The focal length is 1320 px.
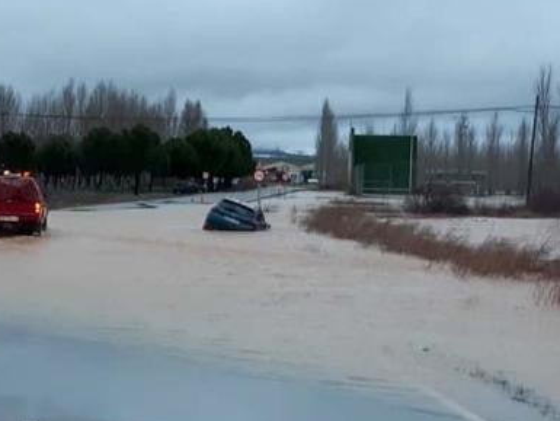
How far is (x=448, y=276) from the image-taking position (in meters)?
31.9

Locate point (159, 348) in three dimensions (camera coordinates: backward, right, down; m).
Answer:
(-16.12, -1.48, 1.67)

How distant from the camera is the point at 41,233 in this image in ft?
150

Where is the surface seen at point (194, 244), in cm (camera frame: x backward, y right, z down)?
(-4264, -279, 107)

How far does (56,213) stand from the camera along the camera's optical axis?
69135mm

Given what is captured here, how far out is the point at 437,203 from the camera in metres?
78.3

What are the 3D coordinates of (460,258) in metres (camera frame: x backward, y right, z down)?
(-36.01, 4.73, 1.25)

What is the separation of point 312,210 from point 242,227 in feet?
69.9

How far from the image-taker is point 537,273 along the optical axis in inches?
1252

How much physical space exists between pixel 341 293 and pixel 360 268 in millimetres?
7469

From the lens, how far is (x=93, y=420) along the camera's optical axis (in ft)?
35.6

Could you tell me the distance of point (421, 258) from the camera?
3826 centimetres

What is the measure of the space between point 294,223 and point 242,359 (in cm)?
4551

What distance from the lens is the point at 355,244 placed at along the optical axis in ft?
151

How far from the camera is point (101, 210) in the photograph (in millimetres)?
75333
